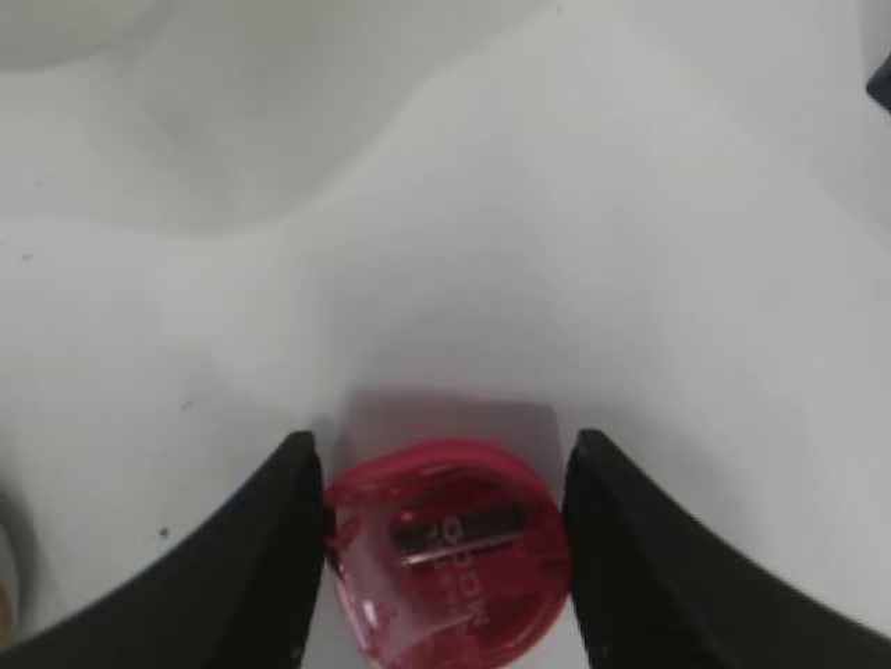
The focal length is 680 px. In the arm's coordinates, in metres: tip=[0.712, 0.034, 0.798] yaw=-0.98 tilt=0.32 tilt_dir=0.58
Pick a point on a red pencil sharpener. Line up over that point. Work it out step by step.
Red pencil sharpener: at (453, 545)
Where the gripper would land: (441, 451)
Error right in the image ≈ 0.002 m
Error up in the image ≈ -0.010 m
Image right, in the arm's axes = (cos(yaw), sin(yaw)) = (cos(-0.98), sin(-0.98)) = (0.557, -0.830)
Image up, in the arm's axes = (-sin(yaw), cos(yaw)) = (0.830, 0.557)
Move = error right × image right + error up × image up = 0.002 × (0.557, -0.830) + (-0.010) × (0.830, 0.557) = (-0.007, -0.007) m
Target = tip + move = (0.712, 0.034) + (-0.007, -0.007) = (0.705, 0.027) m
Length of the move = √((-0.007)² + (-0.007)²) = 0.010 m
Already lined up (within 0.02 m)? 0.010 < 0.02, so yes
